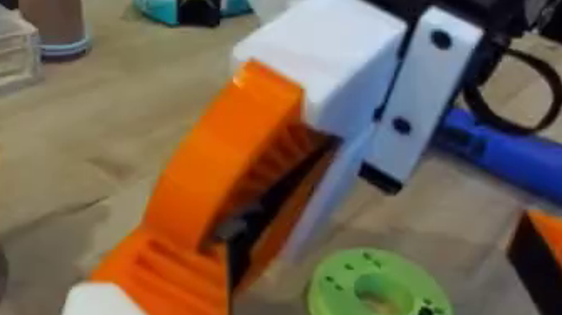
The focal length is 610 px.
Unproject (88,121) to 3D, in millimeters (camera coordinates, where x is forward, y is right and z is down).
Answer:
(509, -163, -31)

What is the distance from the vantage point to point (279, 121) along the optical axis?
0.514 feet

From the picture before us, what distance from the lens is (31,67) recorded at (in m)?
0.530

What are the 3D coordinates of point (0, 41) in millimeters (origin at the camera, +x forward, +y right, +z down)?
(512, -239, -99)

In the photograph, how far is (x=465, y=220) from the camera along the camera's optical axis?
50.2 centimetres

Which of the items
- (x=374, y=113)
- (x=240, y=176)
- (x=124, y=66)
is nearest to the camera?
(x=240, y=176)

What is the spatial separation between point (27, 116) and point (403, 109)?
377mm

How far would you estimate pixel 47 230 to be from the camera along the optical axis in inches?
15.38

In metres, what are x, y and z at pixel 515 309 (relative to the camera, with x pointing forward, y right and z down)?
(0.425, 0.160, 0.104)

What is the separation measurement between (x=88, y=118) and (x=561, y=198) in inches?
16.06

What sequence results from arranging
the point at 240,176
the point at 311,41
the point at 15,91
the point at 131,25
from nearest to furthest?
1. the point at 240,176
2. the point at 311,41
3. the point at 15,91
4. the point at 131,25

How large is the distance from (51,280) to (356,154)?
22.2 cm

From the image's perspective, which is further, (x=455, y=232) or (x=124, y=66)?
(x=124, y=66)

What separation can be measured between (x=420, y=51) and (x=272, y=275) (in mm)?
233

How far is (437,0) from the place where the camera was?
0.200m

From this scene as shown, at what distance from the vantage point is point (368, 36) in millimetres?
186

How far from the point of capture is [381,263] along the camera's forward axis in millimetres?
405

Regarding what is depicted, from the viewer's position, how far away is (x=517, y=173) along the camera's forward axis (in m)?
0.546

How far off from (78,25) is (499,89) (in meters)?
0.472

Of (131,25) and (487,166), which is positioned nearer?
(487,166)

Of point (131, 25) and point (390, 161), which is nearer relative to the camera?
point (390, 161)

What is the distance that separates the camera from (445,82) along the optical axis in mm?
203
